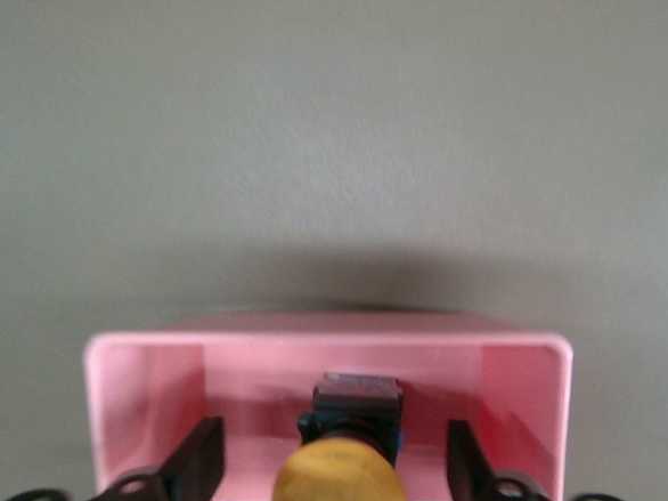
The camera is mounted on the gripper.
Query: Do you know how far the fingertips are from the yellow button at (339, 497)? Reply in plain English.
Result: The yellow button at (339, 497) is 39 mm away.
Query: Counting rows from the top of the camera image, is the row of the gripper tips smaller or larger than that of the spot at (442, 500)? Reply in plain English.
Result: The row number is smaller for the gripper tips.
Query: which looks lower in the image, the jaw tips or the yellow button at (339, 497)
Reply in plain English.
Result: The yellow button at (339, 497) is lower in the image.
